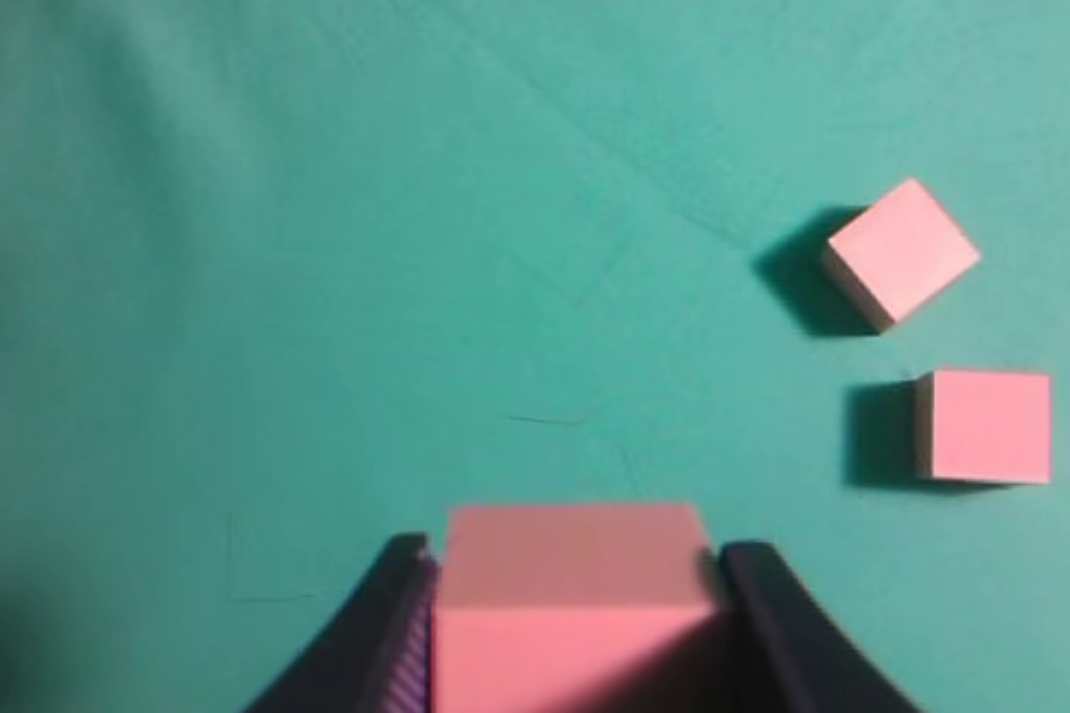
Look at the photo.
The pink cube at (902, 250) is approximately 0.036 m in width.
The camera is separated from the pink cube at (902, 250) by 0.303 m.
